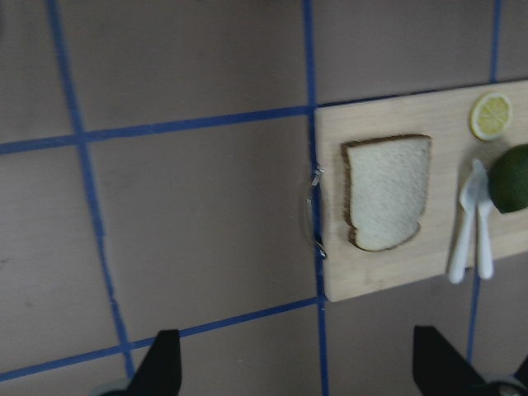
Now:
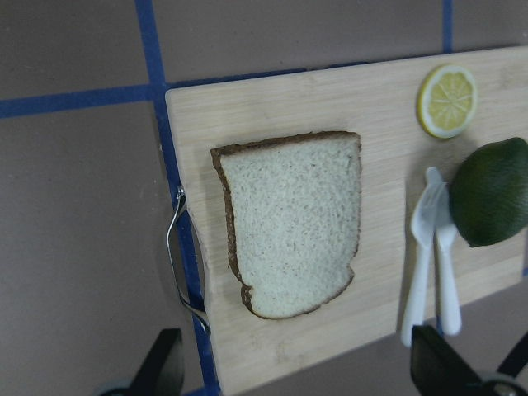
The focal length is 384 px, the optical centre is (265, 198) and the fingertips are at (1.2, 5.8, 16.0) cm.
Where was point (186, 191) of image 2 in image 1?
[323, 168]
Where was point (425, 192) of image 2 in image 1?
[472, 176]
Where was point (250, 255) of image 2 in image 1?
[358, 209]
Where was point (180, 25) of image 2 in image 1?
[326, 70]
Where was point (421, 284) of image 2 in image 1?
[465, 239]
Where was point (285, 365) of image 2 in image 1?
[369, 285]
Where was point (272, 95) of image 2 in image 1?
[378, 112]
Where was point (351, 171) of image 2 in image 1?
[423, 159]
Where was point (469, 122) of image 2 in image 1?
[505, 130]
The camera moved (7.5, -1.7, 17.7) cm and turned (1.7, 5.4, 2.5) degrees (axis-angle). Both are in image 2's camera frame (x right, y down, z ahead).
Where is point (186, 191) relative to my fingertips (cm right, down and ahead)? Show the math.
Same point in image 1: (323, 168)
Lens distortion: small
With the camera's turn undone = (323, 168) rotated by (-1.7, -5.4, -2.5) degrees = (285, 178)
Shift in x = 285 - 186 = 99 px
Pixels from centre = 285 - 265 = 20 px
Depth = (focal length × move right - pixels from centre × move ahead) / shift = (384 × 7.5 - 20 × 17.7) / 99 = (2880 - 354) / 99 = 2526 / 99 = 25.5 cm
Right of the camera = (x - centre x) × depth / focal length = (186 - 265) × 25.5 / 384 = -5.2 cm
Down from the camera = (y - centre y) × depth / focal length = (191 - 198) × 25.5 / 384 = -0.5 cm
From the fingertips = (right, down, depth) - fingertips = (-5.2, -0.5, 25.5) - (1.2, 5.8, 16.0) = (-6.4, -6.3, 9.5) cm
Between the fingers? no
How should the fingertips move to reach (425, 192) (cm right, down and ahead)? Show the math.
Same point in image 1: (472, 176)
Lens distortion: small, but the parallax is too slight for a reliable depth
Estimated depth ≈ 31.7 cm
Right of the camera = (x - centre x) × depth / focal length = (425 - 265) × 31.7 / 384 = 13.2 cm
Down from the camera = (y - centre y) × depth / focal length = (192 - 198) × 31.7 / 384 = -0.5 cm
From the fingertips = (right, down, depth) - fingertips = (13.2, -0.5, 31.7) - (1.2, 5.8, 16.0) = (12.0, -6.3, 15.7) cm
Between the fingers? no
